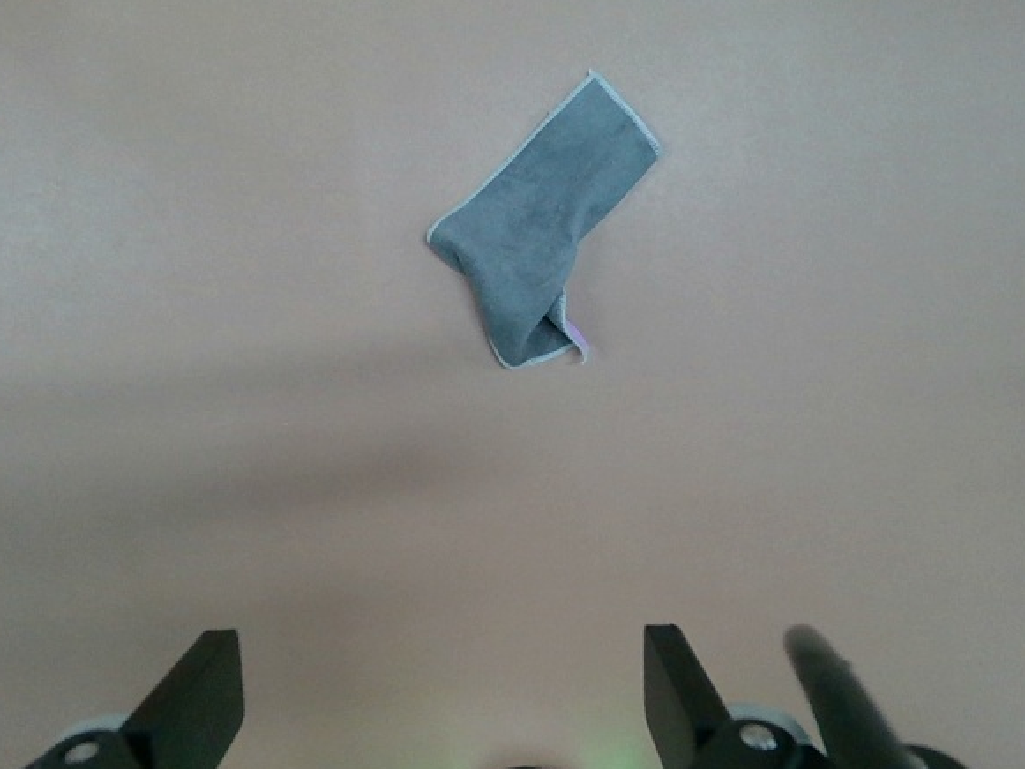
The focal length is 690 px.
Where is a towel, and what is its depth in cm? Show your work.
Position in the image: (549, 224)
Endpoints: (482, 318), (658, 148)
Size in pixels = √((658 - 482)² + (318 - 148)²) = 245 px
Real size ≈ 21.0 cm
Distance from the camera = focal length · real size / size in pixels = 690 · 21.0 / 245 = 59.1 cm
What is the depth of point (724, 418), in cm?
63.4
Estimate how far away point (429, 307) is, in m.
0.614
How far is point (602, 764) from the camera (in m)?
0.719
